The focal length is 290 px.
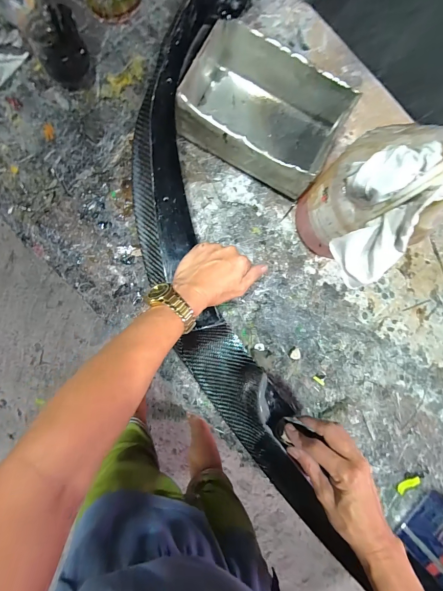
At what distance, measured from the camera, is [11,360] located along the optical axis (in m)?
1.214

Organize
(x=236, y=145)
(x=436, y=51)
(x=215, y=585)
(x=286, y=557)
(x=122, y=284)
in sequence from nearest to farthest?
(x=215, y=585)
(x=236, y=145)
(x=122, y=284)
(x=436, y=51)
(x=286, y=557)

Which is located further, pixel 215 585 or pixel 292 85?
pixel 292 85

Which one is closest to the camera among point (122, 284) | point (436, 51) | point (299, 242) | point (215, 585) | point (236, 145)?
point (215, 585)

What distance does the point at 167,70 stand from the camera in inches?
16.02

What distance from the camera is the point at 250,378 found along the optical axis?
1.351ft

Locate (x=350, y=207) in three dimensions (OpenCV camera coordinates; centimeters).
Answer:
(16.1, -11.0, 36.3)

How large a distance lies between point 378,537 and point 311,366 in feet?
0.840

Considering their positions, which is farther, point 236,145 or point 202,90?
point 202,90

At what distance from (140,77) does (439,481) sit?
0.933 metres

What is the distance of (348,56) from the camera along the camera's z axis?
564 millimetres

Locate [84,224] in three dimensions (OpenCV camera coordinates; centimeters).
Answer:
(-23.7, -12.2, 48.8)

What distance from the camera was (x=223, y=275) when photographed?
37.1 centimetres

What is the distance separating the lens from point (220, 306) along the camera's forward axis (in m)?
0.511

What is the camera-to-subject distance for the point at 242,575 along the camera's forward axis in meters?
0.451

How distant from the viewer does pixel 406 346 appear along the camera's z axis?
0.557m

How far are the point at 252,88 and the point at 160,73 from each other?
0.204 m

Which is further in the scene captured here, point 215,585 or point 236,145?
point 236,145

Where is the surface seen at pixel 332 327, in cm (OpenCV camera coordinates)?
(20.8, 6.0, 54.4)

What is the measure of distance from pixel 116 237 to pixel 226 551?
1.828 feet

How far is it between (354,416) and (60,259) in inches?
22.83

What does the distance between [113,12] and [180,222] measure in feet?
1.365

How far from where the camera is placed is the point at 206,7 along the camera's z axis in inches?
16.50
